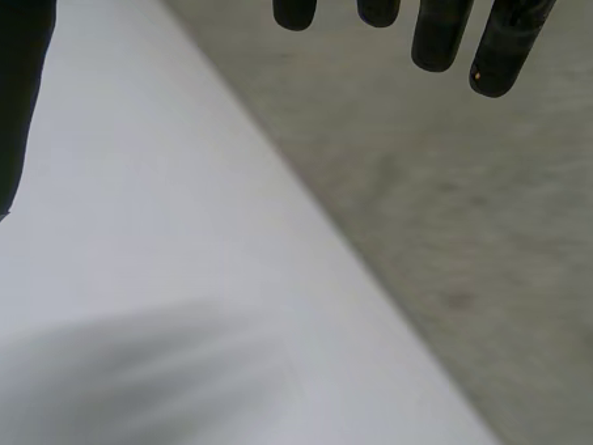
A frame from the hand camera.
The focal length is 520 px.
farthest of pixel <223, 369> and pixel <529, 330>: Pixel <529, 330>
pixel <30, 423>/pixel <433, 393> farther from lens: Pixel <433, 393>
sensor-to-pixel <545, 45> distance: 58.9 centimetres
pixel <433, 393> / pixel <432, 419> distance: 4.9 centimetres
depth reading for pixel <432, 419>: 53.4 centimetres
depth reading for pixel <384, 242>: 68.5 centimetres
